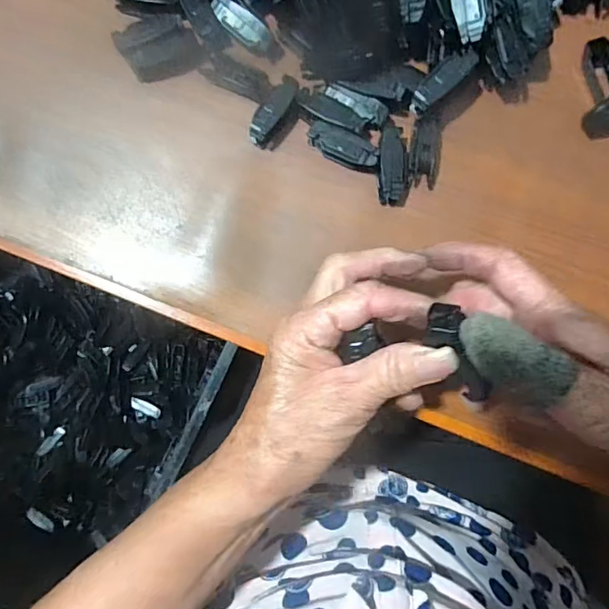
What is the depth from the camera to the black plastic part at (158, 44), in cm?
33.6
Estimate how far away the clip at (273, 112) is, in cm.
32.2
